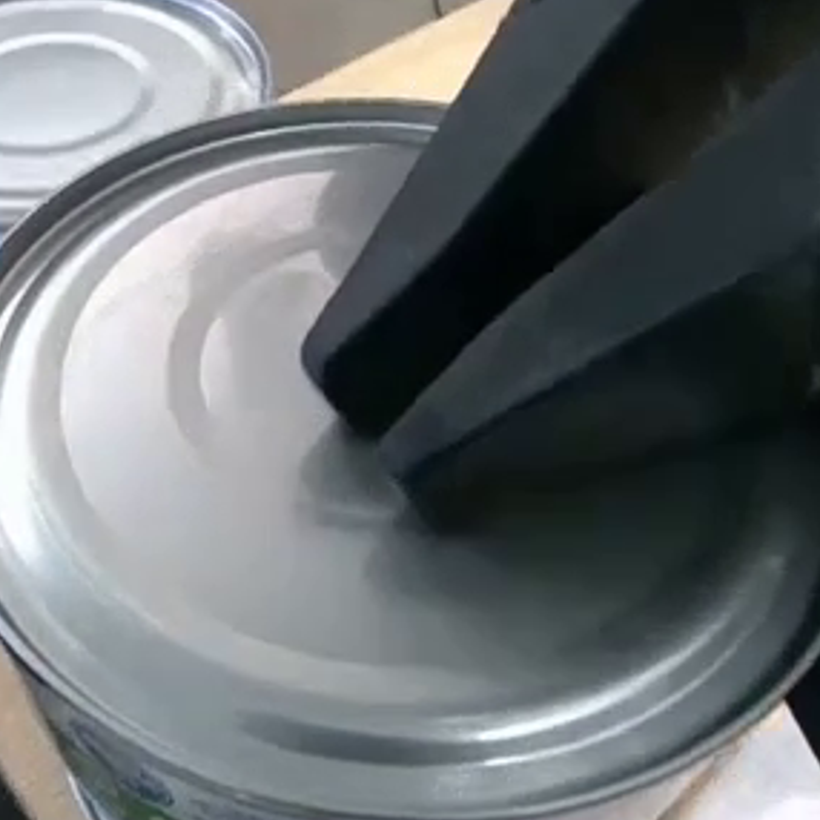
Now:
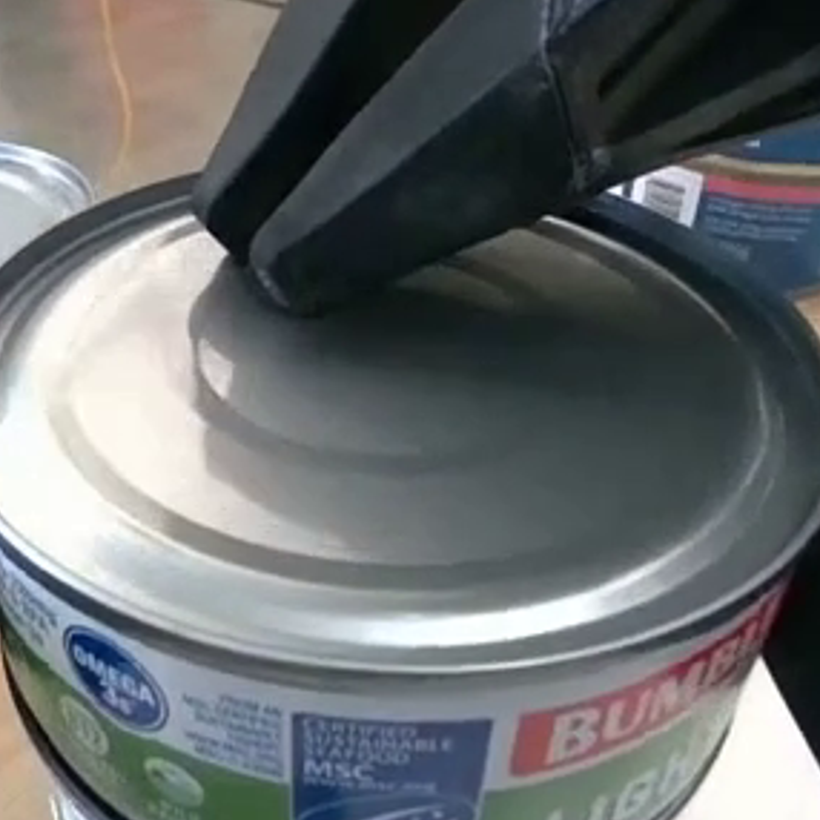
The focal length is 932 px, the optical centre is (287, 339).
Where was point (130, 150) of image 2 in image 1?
out of view
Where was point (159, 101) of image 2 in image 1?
out of view
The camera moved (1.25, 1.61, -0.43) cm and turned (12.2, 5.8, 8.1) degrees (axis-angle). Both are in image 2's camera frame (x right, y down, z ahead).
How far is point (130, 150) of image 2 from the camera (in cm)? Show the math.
Match in image 1: out of view, so can't triangulate
Estimated depth ≈ 261.1 cm
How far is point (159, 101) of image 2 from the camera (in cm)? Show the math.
Match in image 1: out of view, so can't triangulate
Estimated depth ≈ 287.4 cm
